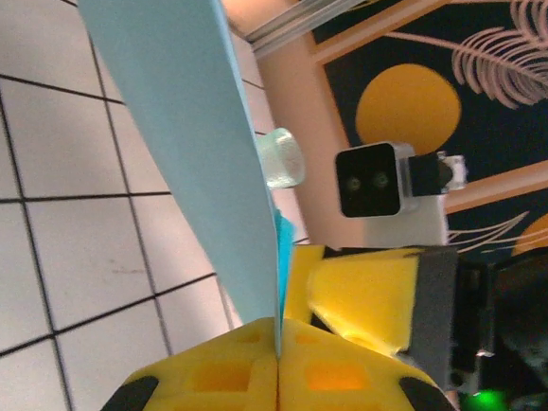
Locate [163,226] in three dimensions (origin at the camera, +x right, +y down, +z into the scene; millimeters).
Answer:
(-115, 22, 389)

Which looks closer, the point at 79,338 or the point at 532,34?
the point at 79,338

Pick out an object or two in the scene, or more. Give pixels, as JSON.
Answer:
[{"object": "sheet", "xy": [187, 113]}]

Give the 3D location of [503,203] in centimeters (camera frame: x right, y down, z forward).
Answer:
(38.7, -0.4, 62.8)

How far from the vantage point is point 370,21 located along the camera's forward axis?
70.9 cm

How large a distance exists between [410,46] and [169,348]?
2.107 feet

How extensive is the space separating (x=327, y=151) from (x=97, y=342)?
0.560 meters

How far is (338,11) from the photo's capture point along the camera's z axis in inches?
28.32

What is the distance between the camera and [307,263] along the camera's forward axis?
0.150 meters

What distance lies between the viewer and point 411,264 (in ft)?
0.431

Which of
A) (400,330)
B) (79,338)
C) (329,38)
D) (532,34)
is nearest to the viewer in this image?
(400,330)

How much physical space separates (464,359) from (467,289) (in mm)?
31

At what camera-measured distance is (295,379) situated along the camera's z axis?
6.4 centimetres

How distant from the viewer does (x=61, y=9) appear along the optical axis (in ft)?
1.152

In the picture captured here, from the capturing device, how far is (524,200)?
2.016 ft

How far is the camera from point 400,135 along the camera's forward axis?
69.5cm

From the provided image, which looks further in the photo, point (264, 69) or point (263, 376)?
point (264, 69)

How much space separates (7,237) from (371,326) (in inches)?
10.00
